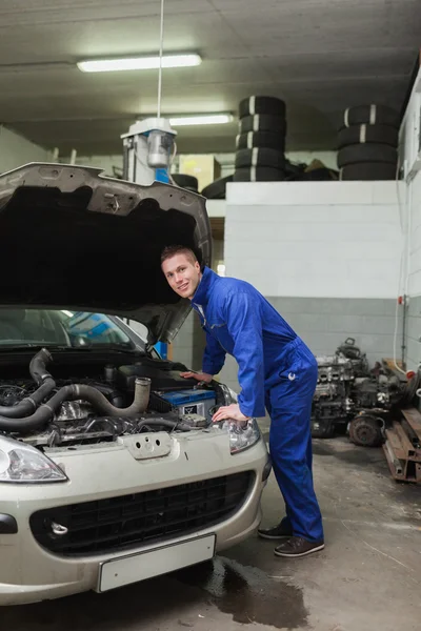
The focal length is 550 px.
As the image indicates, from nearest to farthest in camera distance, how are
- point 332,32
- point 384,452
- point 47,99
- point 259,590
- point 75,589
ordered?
point 75,589
point 259,590
point 384,452
point 332,32
point 47,99

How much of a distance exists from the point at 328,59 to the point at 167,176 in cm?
299

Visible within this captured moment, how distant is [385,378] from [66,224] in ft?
12.7

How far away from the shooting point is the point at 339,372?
18.0ft

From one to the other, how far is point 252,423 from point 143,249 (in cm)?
112

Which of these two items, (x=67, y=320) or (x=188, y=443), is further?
(x=67, y=320)

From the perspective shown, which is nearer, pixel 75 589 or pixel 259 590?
pixel 75 589

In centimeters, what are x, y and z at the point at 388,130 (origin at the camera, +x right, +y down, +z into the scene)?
(211, -218, 645)

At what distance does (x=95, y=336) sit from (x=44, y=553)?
1.96m

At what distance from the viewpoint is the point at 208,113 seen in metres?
8.73

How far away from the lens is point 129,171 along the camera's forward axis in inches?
212

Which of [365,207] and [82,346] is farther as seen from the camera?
[365,207]

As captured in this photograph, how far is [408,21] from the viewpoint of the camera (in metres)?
5.73

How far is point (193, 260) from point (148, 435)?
0.85m

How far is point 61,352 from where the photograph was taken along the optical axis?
119 inches

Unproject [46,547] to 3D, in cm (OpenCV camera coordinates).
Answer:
(-53, 75, 177)

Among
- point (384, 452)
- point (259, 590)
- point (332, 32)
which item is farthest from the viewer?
point (332, 32)

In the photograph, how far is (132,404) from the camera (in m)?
2.48

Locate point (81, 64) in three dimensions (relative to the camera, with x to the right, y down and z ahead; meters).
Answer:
(-1.66, -3.24, 7.06)

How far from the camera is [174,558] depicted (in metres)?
2.01

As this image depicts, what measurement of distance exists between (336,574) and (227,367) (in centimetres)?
449

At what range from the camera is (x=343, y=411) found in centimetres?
538

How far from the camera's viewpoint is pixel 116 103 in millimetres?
8500
